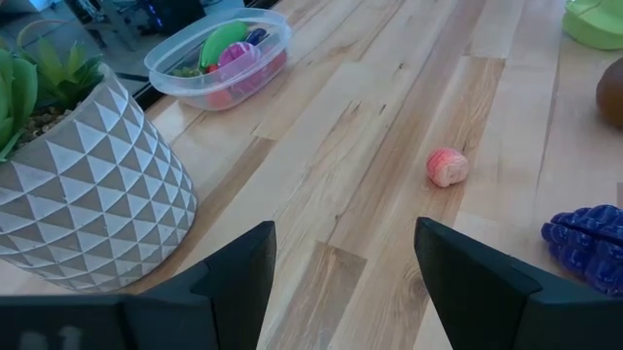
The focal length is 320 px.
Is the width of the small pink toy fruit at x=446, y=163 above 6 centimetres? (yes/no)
no
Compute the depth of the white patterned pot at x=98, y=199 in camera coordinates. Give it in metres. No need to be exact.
0.19
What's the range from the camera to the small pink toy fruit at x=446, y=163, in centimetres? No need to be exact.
22
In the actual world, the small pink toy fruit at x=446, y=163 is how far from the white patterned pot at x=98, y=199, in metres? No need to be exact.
0.23
